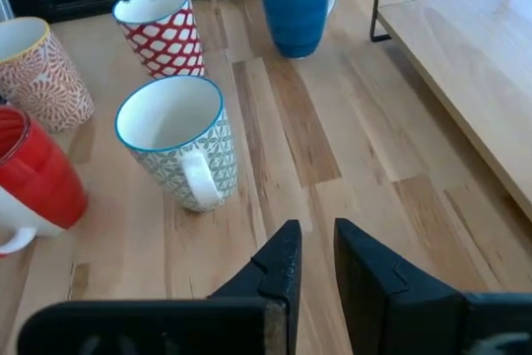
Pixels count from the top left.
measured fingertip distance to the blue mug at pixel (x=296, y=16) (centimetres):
35.2
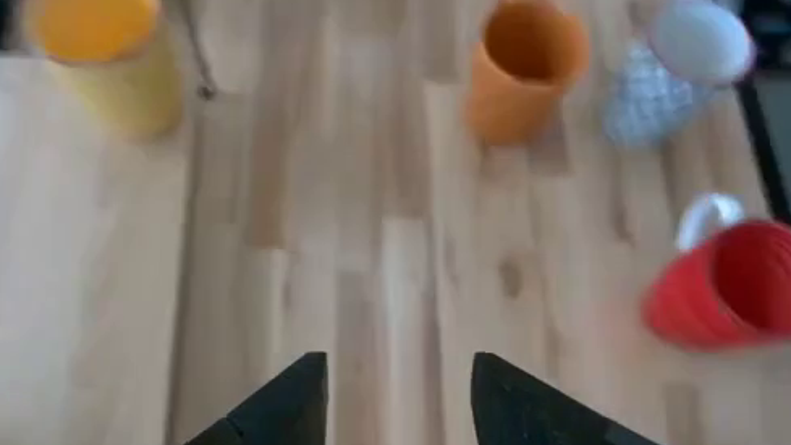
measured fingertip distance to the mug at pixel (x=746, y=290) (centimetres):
42.1
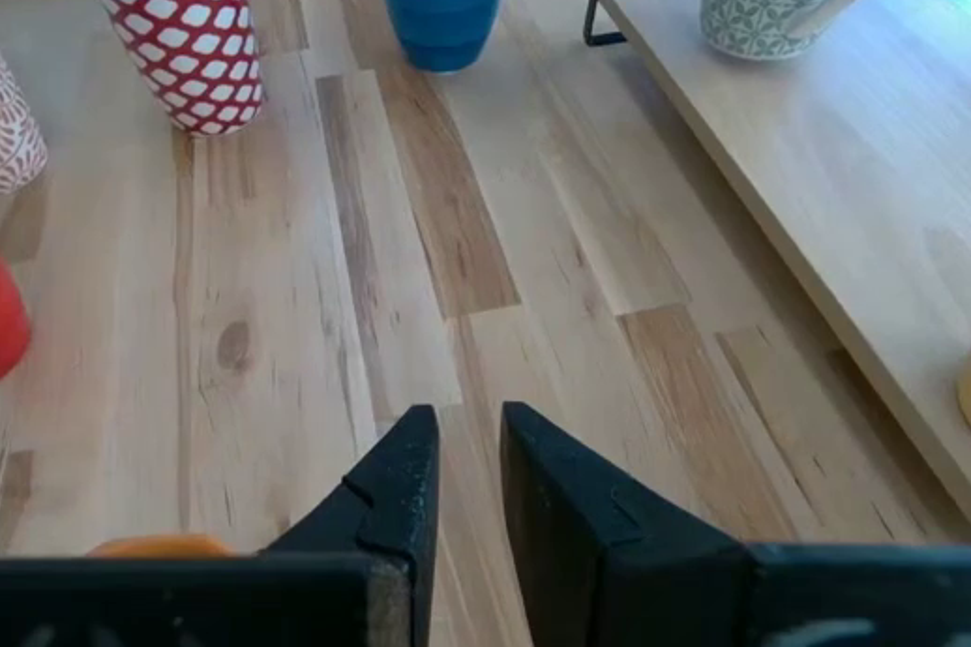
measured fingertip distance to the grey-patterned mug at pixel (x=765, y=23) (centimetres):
34.1
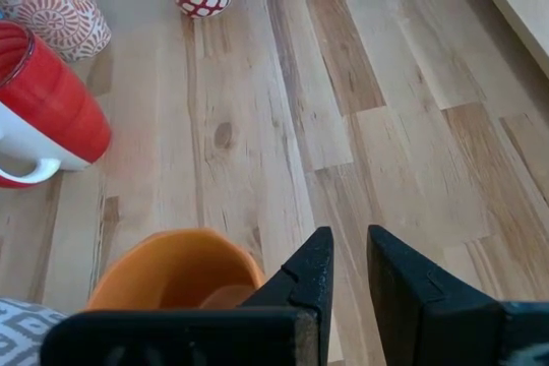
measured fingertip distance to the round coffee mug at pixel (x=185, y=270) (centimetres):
13.1
